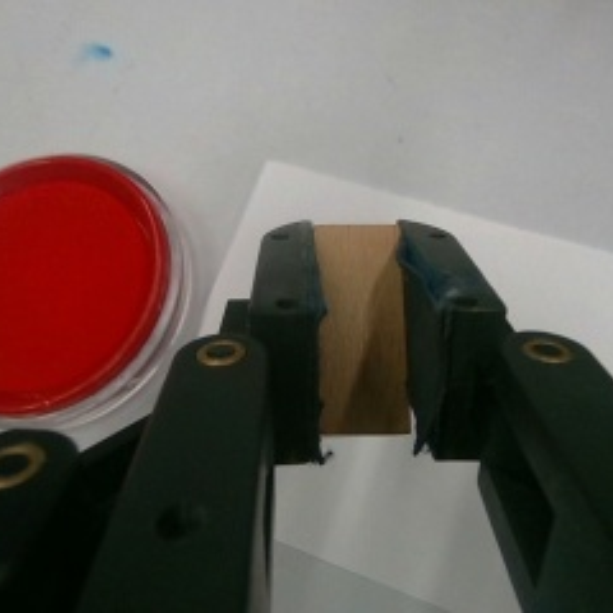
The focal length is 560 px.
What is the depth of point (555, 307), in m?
0.147
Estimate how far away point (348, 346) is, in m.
0.098
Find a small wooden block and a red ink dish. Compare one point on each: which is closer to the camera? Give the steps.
Small wooden block: pixel (361, 317), depth: about 9.8 cm
Red ink dish: pixel (37, 289), depth: about 15.1 cm
Compare the depths: 9.8 < 15.1
Answer: small wooden block
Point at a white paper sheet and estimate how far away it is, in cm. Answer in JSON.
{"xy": [598, 317], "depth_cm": 14.5}
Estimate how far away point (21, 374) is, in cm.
14.4
